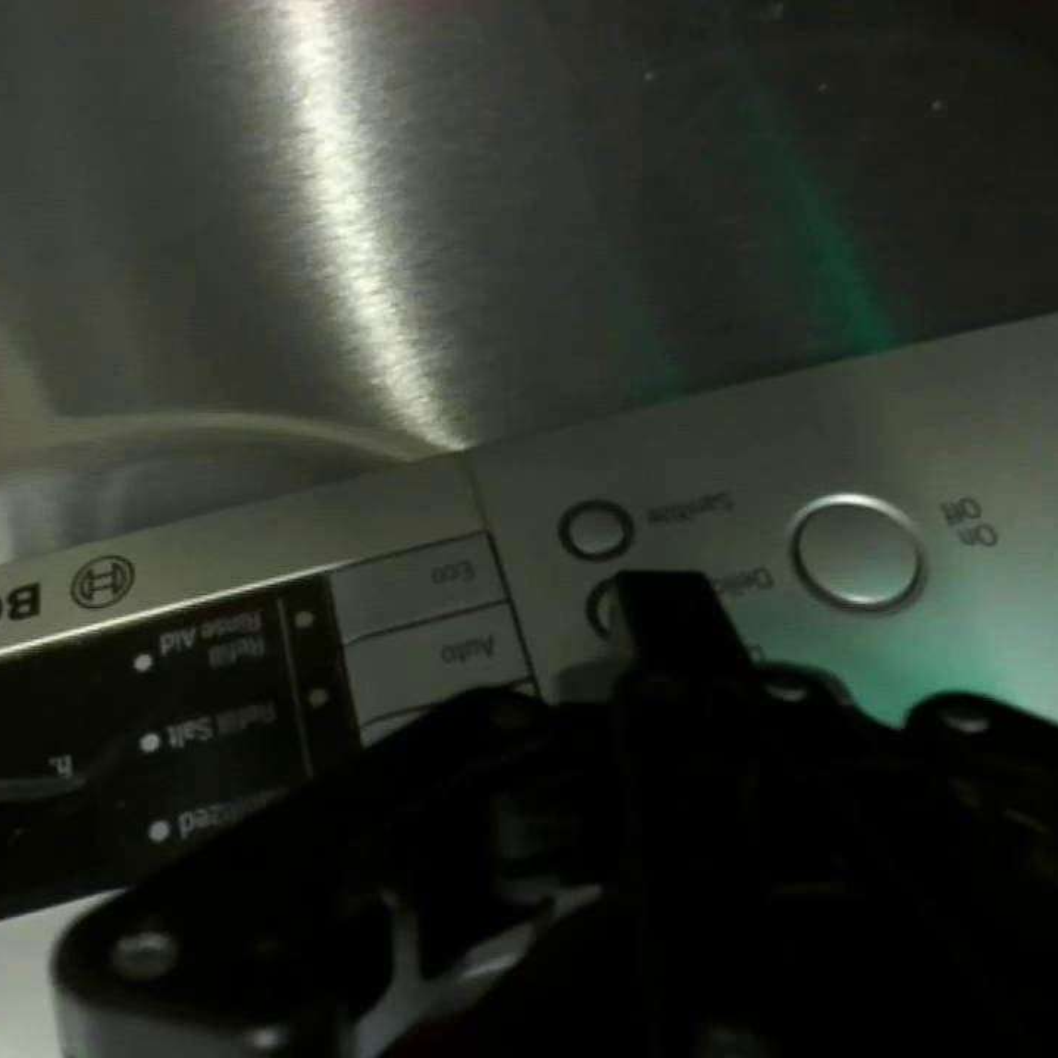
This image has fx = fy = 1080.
Width across the round button, please.

2.2 cm

